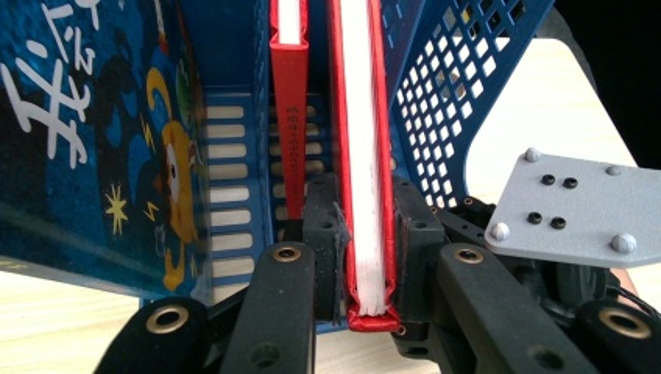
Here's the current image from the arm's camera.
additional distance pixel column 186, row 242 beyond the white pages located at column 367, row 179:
12 cm
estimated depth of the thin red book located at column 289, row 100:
12 cm
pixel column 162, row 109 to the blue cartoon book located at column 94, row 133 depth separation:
8 cm
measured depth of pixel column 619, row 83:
108 cm
